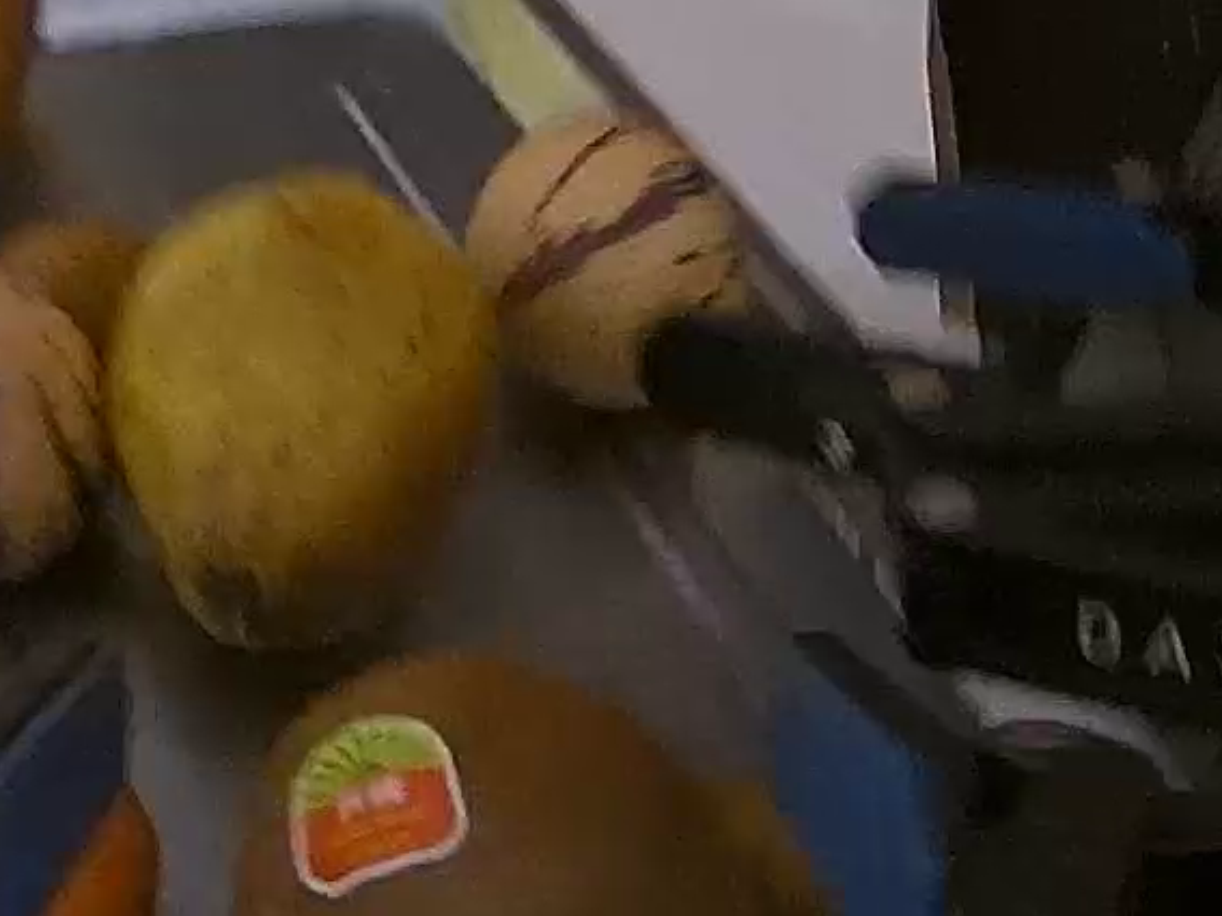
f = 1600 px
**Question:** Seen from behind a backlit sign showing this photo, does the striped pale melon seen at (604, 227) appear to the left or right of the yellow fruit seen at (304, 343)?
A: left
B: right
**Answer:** A

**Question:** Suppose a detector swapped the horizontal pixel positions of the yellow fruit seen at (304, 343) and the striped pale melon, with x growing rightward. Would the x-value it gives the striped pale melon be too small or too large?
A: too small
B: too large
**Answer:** A

